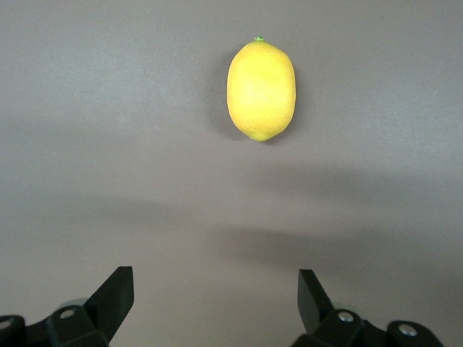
> From fingertips to the lemon located at (261, 82), what's the distance? Tell me briefly.
The lemon located at (261, 82) is located 153 millimetres from the end effector's fingertips.
